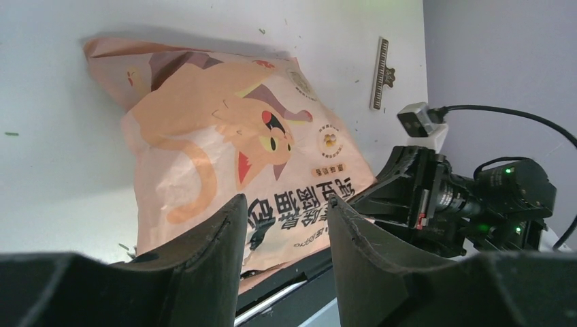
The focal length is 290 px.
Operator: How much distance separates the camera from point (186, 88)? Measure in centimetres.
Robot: The distance between the lens and point (186, 88) is 23.4 cm.
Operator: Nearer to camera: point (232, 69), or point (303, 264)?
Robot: Comparing point (232, 69) and point (303, 264), the smaller distance from the camera belongs to point (232, 69).
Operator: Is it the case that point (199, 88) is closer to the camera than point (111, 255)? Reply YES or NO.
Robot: YES
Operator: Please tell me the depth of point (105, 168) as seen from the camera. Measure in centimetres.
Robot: As far as I can tell, point (105, 168) is 27.9 cm from the camera.
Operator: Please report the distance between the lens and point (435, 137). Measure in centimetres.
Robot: Seen from the camera, point (435, 137) lies at a depth of 36.7 cm.
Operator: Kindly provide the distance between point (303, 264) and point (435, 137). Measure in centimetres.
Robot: The distance of point (303, 264) from point (435, 137) is about 26.6 cm.
